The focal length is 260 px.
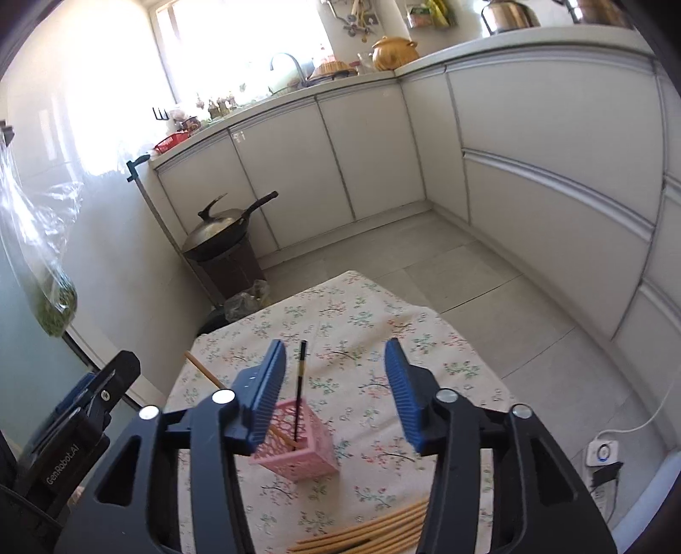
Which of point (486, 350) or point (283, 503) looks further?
point (486, 350)

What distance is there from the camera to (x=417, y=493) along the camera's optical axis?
0.23 metres

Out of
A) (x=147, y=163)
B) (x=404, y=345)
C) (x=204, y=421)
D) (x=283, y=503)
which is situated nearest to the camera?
(x=204, y=421)

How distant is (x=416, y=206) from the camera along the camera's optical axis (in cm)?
132.2

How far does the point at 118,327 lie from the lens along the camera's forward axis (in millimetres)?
543

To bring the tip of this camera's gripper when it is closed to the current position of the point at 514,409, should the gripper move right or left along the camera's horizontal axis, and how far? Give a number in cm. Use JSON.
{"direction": "right", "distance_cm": 6.1}

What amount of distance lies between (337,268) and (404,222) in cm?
46.3

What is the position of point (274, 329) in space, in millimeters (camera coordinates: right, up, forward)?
(-130, -100, 539)

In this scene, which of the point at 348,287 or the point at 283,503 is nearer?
the point at 283,503

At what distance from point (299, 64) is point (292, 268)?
1193mm

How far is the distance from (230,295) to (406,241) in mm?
841

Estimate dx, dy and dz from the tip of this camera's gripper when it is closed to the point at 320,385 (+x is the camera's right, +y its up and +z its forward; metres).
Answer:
(-0.027, -0.132, 0.277)

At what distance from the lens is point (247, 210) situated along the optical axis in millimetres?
884

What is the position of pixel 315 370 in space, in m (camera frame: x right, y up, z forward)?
(-0.035, -0.150, 0.427)

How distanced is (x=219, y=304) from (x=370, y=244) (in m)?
0.75

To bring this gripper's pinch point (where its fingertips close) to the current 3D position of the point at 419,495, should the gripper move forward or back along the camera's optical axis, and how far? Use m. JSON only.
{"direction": "forward", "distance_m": 0.094}

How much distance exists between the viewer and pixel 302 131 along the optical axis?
3.314ft

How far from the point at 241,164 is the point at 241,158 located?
1.10 inches

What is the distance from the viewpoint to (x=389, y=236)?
4.155 ft

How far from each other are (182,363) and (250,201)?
760mm

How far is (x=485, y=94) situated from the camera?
0.53m

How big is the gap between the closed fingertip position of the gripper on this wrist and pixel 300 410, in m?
0.20

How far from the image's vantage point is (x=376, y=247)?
1220 mm

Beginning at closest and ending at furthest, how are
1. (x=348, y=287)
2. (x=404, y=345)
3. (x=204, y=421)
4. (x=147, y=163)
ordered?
(x=204, y=421), (x=404, y=345), (x=348, y=287), (x=147, y=163)

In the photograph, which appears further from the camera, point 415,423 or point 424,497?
point 424,497

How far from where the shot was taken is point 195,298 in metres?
1.05

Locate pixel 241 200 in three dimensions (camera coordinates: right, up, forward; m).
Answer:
(-0.437, 0.377, 1.120)
